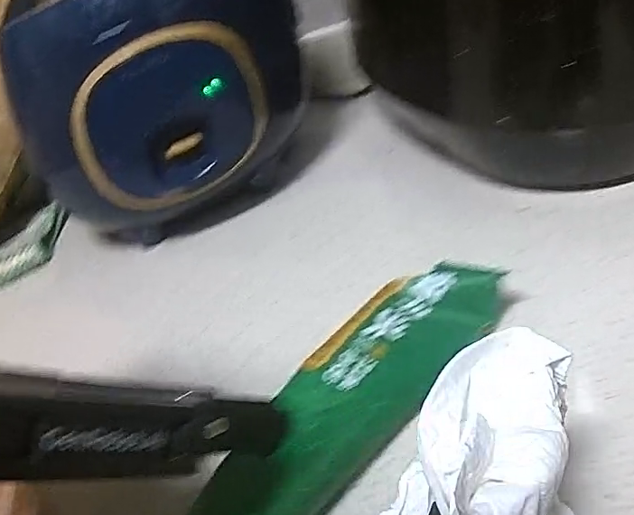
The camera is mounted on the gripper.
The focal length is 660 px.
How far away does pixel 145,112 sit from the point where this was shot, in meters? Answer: 0.396m.
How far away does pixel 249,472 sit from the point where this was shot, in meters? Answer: 0.224m.
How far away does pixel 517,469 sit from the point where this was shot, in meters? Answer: 0.113m.
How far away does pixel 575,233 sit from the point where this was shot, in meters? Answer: 0.329m.
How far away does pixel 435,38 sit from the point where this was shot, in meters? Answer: 0.369m.
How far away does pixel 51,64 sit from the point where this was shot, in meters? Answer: 0.389m.
